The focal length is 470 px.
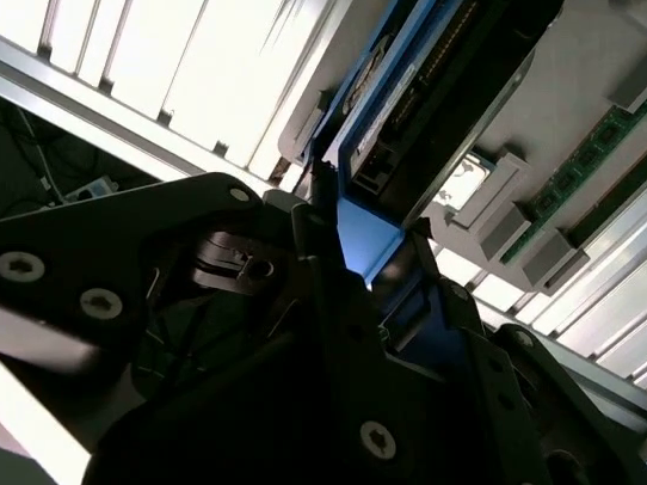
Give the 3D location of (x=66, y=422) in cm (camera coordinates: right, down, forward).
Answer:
(-3.4, 2.3, 6.0)

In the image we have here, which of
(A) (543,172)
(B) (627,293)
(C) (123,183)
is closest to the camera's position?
(A) (543,172)

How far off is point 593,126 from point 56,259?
0.953ft

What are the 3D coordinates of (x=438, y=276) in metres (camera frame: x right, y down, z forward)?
(0.031, 0.009, 0.128)

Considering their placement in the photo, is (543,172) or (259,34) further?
(543,172)

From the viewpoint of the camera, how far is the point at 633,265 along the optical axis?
323 mm

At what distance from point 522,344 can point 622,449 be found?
0.097 ft

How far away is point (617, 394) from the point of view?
0.382 meters

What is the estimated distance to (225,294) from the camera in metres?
0.109

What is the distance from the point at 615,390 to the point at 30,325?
431 mm

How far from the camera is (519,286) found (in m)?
0.327

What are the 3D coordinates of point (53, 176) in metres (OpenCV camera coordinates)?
(-0.702, -0.172, 1.200)

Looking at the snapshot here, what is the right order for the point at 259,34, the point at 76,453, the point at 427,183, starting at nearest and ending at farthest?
the point at 76,453 < the point at 427,183 < the point at 259,34

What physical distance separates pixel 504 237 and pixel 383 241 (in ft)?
0.604

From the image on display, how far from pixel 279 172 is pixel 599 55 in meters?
0.192

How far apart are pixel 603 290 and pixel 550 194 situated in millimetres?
103

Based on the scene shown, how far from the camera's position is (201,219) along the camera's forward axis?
9.6 centimetres

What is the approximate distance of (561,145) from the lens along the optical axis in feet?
0.917

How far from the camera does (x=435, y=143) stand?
12.8 centimetres

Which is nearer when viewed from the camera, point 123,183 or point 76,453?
point 76,453

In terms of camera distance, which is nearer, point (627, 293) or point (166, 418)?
point (166, 418)

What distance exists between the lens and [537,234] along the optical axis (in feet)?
1.006

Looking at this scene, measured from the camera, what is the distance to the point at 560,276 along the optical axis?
297 mm
